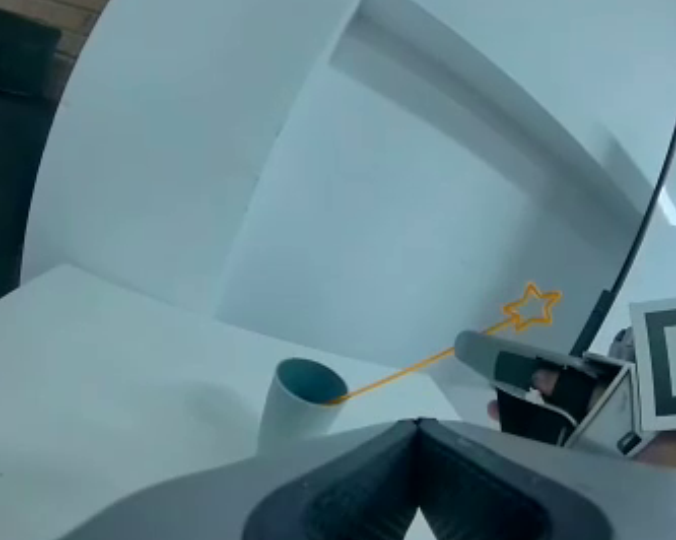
pixel <354, 291> minus pixel <315, 132> depth - 5 inches.
pixel <605, 49> camera depth - 21 inches.
3D dist the cup at <303, 402> to pixel <342, 226> - 21 inches.
